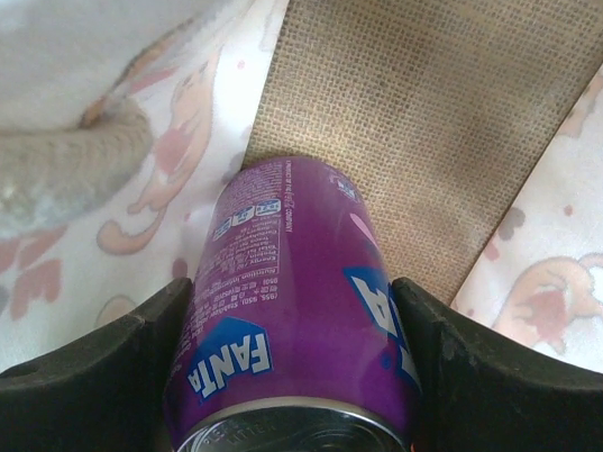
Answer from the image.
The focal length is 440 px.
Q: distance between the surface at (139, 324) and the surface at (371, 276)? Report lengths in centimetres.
6.0 centimetres
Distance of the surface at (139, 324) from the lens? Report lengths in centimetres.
9.9 centimetres
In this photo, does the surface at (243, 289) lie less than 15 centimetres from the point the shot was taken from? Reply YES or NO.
YES
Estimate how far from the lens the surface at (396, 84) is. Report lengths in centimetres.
16.4 centimetres
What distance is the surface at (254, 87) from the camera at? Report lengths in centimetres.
16.2 centimetres
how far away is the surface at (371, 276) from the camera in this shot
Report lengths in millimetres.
120 millimetres
